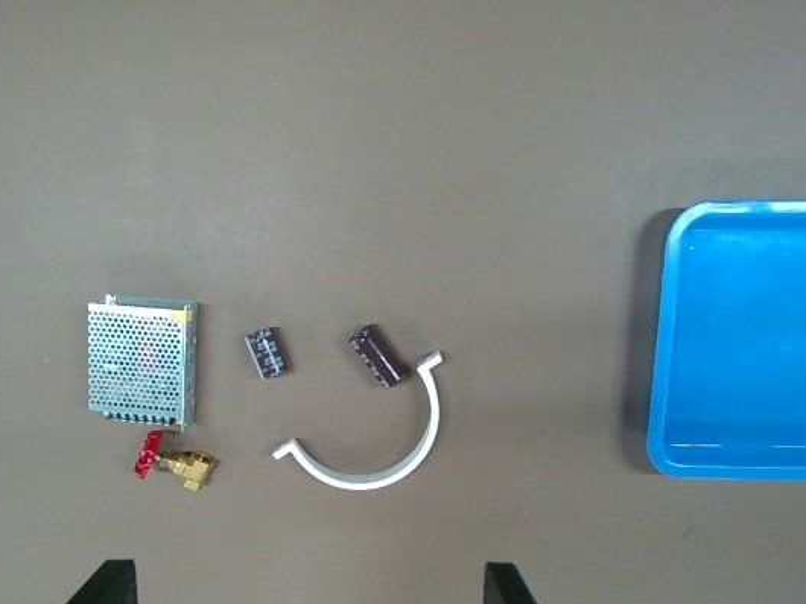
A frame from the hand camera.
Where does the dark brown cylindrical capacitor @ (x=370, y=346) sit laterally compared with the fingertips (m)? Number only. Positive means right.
+0.032
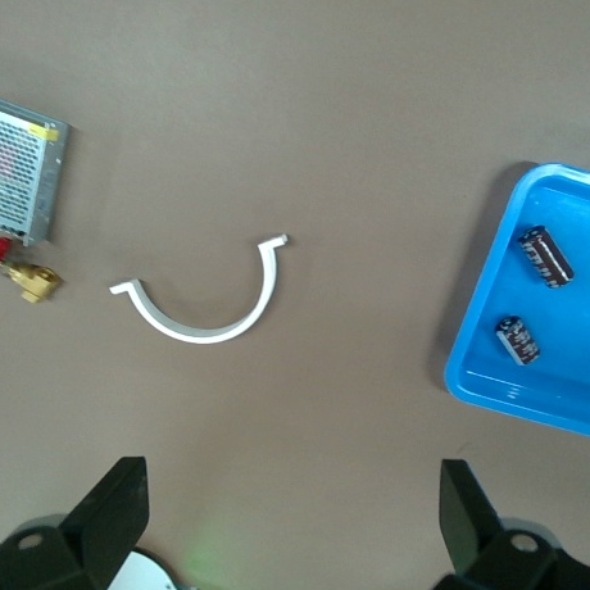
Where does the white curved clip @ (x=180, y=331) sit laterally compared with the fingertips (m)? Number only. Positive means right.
-0.152
